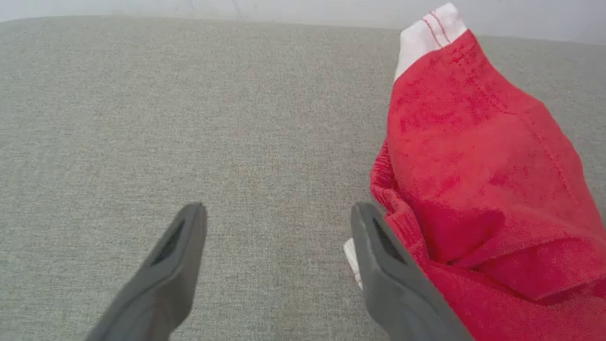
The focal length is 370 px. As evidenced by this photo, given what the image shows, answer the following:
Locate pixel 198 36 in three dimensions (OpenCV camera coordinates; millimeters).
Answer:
(-105, -134, 373)

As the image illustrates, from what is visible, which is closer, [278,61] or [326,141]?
[326,141]

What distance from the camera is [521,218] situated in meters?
0.142

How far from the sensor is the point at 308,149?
10.20 inches

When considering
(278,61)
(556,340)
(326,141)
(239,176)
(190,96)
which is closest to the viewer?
(556,340)

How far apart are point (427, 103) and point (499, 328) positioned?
113 mm

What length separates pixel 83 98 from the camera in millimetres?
288

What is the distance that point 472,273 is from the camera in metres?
0.155

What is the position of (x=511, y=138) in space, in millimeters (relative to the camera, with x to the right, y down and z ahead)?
(94, -14, 169)

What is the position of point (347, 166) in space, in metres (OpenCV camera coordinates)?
(0.030, -0.002, 0.250)

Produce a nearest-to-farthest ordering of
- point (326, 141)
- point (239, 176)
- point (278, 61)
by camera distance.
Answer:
point (239, 176) < point (326, 141) < point (278, 61)

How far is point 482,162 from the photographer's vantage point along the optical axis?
0.164m

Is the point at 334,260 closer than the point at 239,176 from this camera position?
Yes

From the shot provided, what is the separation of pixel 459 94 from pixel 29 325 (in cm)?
24.9

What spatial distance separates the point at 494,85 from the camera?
0.630 feet

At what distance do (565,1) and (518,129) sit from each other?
19.44 inches

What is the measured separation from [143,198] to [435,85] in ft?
0.596

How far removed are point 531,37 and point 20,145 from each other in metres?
0.655

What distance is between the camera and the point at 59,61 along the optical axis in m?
0.327

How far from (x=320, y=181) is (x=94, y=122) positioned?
0.173m

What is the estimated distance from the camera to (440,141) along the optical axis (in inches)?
7.28

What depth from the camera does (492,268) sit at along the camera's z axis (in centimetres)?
15.2

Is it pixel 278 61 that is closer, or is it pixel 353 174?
pixel 353 174
